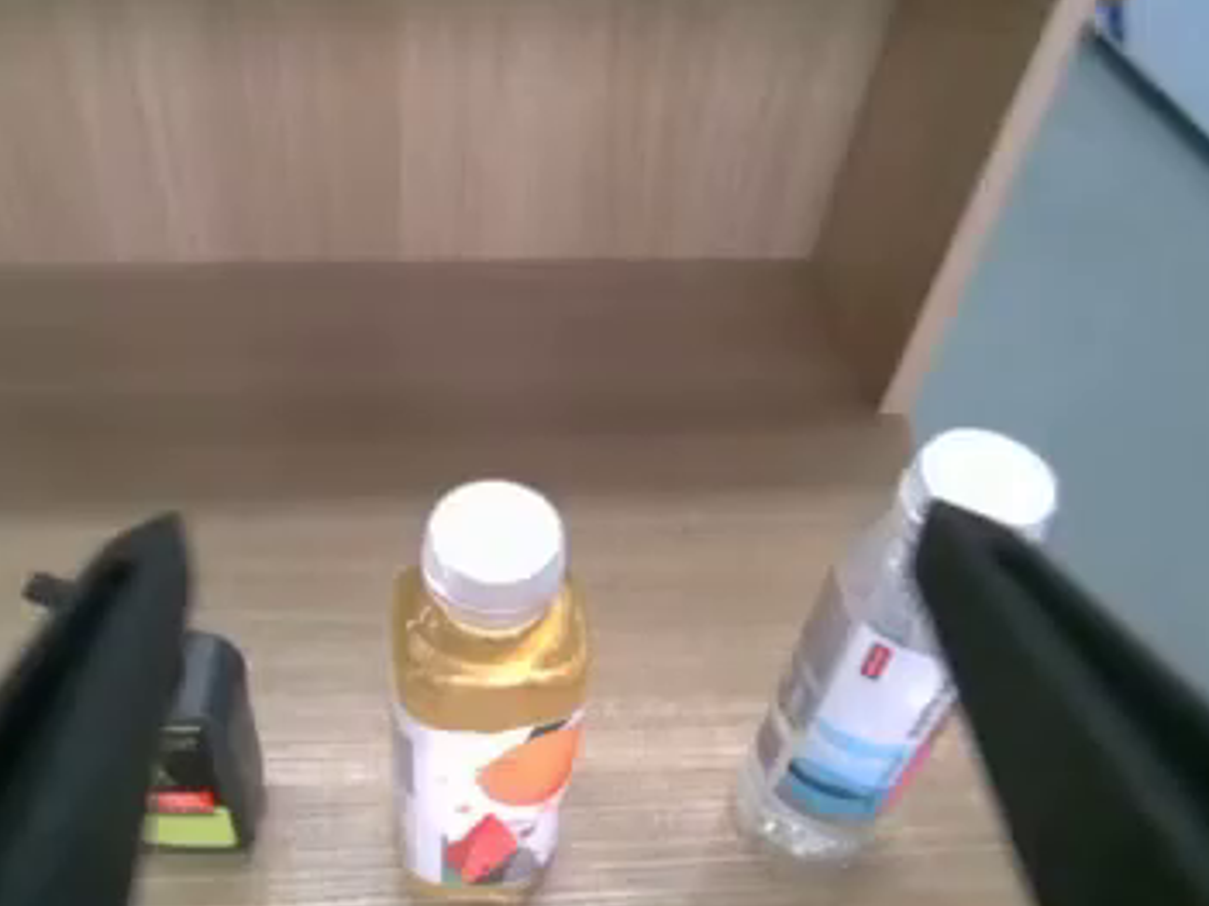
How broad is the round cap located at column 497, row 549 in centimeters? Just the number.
4.1
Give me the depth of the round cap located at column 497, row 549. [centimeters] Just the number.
33.1
